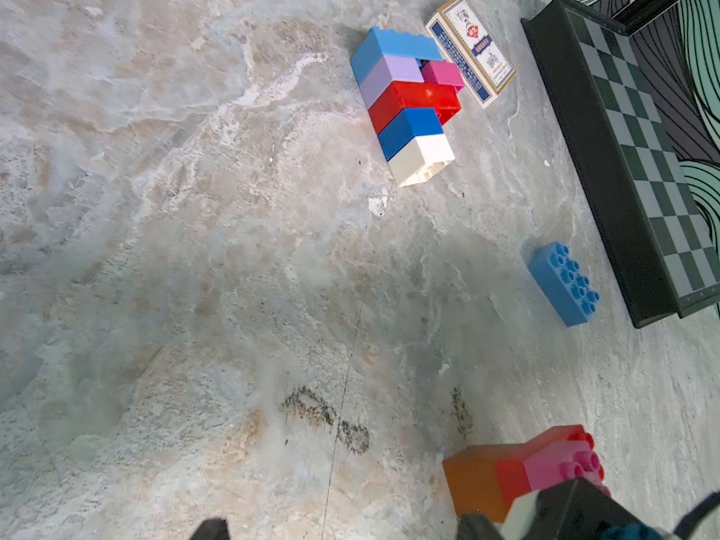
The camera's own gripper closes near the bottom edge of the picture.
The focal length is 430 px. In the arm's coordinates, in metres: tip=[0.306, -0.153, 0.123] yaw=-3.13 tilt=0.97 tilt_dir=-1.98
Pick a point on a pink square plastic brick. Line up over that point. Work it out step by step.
Pink square plastic brick: at (441, 73)
Going straight down, the gripper lands at: (205, 505)
Gap right in the image ≈ 0.138 m
Gap up in the image ≈ 0.278 m
Image right, in the arm's axes = (cos(yaw), sin(yaw)) = (cos(-3.13), sin(-3.13)) = (-1.000, -0.012)
Image up, in the arm's axes = (-sin(yaw), cos(yaw)) = (0.012, -1.000)
Move = gap right × image right + gap up × image up = 0.138 × (-1.000, -0.012) + 0.278 × (0.012, -1.000) = (-0.135, -0.280) m
Target = tip + move = (0.306, -0.153) + (-0.135, -0.280) = (0.171, -0.433) m
Distance to move = √((-0.135)² + (-0.280)²) = 0.311 m
Lined up before the move (within 0.02 m)? 0.311 ≥ 0.02, so no
